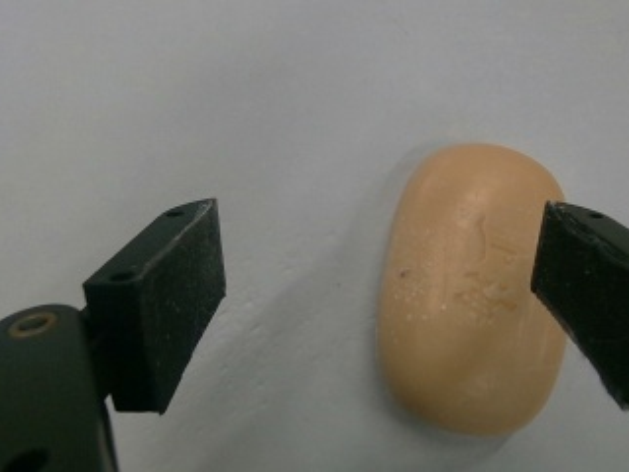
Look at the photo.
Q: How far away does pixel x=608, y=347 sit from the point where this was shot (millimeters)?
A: around 75 mm
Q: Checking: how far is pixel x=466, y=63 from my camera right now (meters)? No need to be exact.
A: around 0.17 m
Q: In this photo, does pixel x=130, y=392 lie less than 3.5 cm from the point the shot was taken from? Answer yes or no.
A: no
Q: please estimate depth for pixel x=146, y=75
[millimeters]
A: around 176 mm
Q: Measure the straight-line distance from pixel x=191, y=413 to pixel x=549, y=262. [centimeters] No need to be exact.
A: around 12 cm
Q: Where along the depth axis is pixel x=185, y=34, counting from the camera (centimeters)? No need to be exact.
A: around 18 cm
